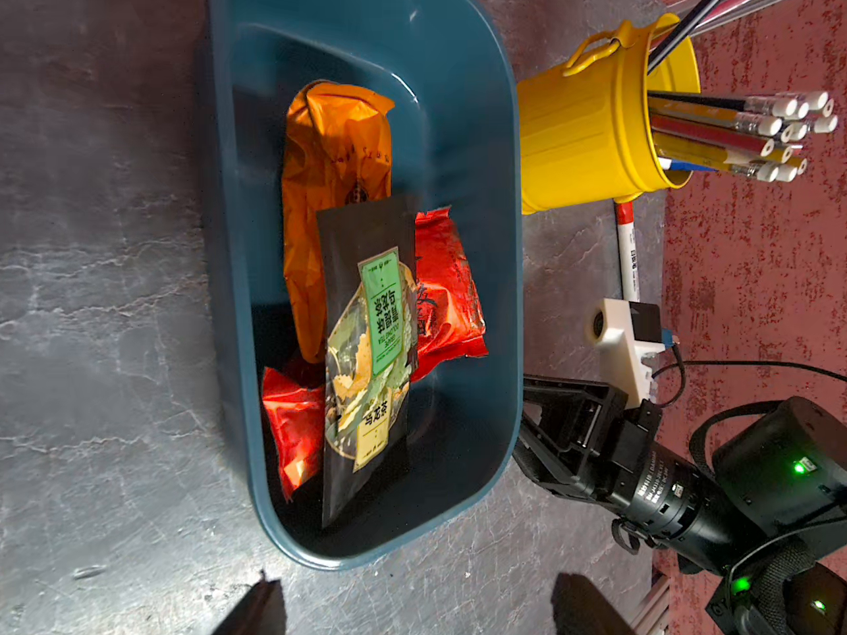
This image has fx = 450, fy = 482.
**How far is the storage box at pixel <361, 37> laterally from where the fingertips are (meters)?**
left: 0.031m

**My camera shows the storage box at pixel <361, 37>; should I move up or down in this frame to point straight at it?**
up

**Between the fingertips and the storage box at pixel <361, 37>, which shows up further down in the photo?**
the fingertips

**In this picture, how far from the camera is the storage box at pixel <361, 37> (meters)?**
approx. 0.234m

